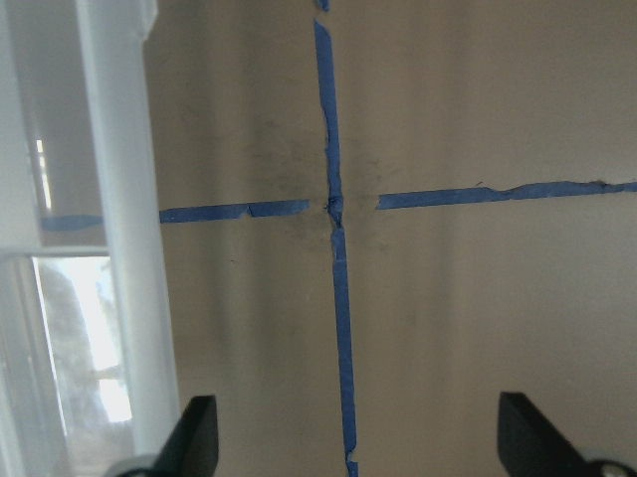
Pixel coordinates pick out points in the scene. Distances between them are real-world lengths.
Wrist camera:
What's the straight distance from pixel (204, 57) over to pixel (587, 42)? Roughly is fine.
Approximately 24 centimetres.
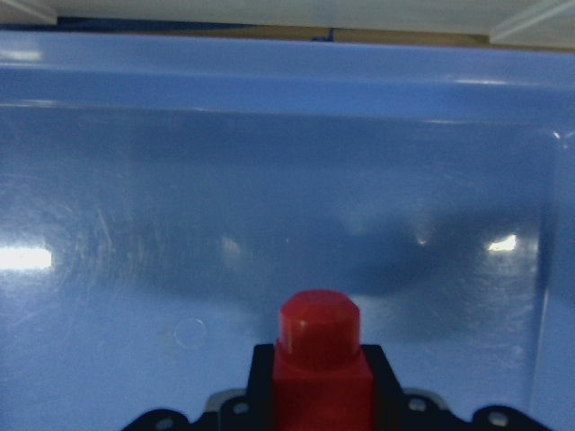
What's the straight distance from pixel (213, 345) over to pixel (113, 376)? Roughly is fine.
Approximately 5 centimetres.
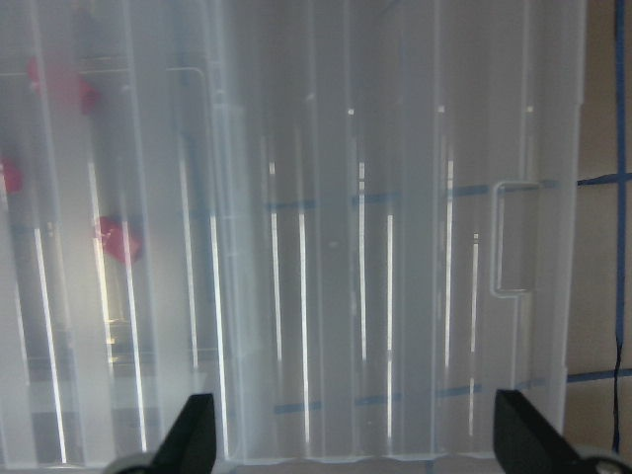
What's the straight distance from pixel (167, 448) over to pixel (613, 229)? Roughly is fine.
Approximately 57 centimetres.
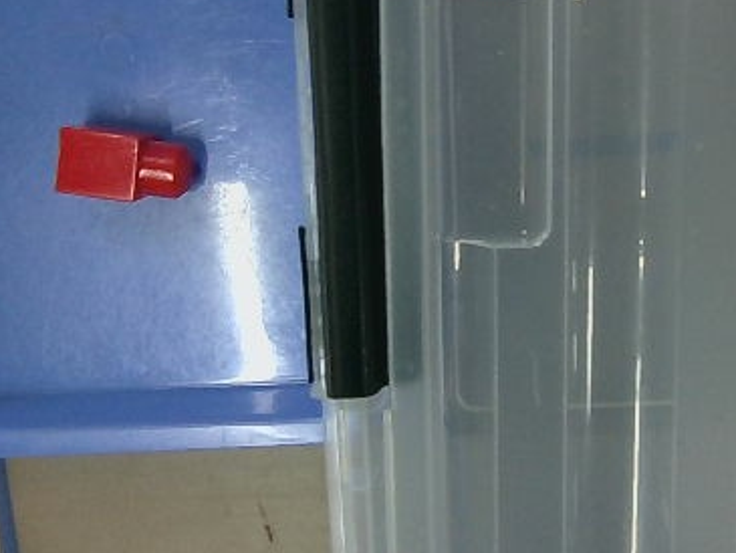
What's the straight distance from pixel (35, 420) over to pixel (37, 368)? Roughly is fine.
Approximately 3 centimetres.
